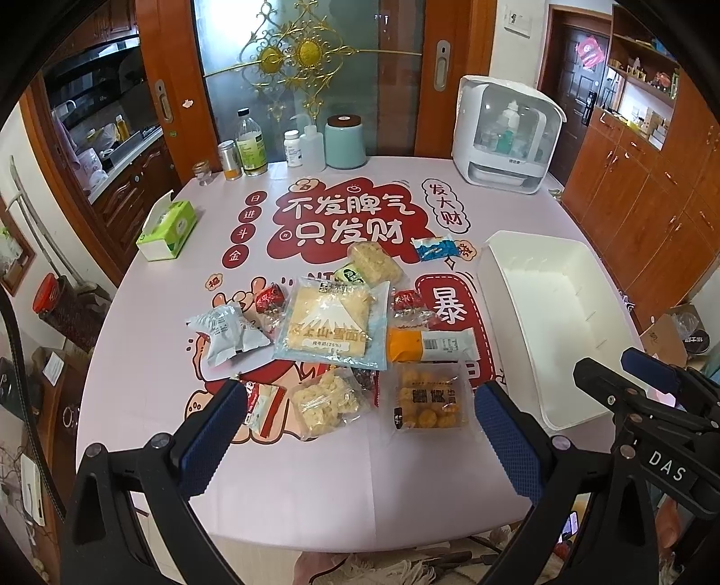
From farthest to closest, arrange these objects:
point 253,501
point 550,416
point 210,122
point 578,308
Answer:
point 210,122 → point 578,308 → point 550,416 → point 253,501

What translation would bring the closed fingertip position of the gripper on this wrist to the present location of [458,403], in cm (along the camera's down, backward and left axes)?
(7.8, -16.0, -11.5)

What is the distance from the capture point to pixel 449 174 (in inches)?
25.96

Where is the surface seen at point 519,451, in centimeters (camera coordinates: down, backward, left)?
(4.7, -6.9, -5.2)

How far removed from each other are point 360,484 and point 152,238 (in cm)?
56.5

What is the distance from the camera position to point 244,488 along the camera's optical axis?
0.262m

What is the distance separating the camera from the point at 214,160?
67.5 cm

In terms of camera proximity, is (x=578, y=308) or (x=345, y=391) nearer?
(x=345, y=391)

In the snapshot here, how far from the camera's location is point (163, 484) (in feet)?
0.153

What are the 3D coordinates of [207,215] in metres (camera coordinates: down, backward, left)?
(-0.214, -0.567, 0.360)

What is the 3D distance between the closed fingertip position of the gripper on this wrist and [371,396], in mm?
204

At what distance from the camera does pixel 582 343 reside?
0.363 meters

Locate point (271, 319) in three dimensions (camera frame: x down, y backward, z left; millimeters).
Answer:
(21, -393, 127)

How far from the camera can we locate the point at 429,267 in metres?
0.461

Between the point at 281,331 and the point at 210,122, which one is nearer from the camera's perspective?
the point at 281,331

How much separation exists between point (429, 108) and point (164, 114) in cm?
79.1

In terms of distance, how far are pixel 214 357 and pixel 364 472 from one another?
0.766 feet

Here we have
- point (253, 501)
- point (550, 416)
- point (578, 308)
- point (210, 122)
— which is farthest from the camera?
point (210, 122)

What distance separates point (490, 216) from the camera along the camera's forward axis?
0.554 meters

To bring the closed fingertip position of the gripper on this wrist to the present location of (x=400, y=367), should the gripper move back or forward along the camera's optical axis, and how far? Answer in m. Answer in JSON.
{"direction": "forward", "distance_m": 0.193}

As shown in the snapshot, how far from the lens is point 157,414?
0.305 meters

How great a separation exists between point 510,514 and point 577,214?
2.297 meters

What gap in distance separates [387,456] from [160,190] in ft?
6.327

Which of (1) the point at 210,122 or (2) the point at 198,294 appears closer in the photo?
(2) the point at 198,294

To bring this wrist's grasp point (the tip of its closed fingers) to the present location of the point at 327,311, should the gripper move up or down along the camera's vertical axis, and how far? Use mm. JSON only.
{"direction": "up", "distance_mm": 27}

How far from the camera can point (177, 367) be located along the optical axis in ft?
1.152

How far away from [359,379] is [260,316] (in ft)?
0.600
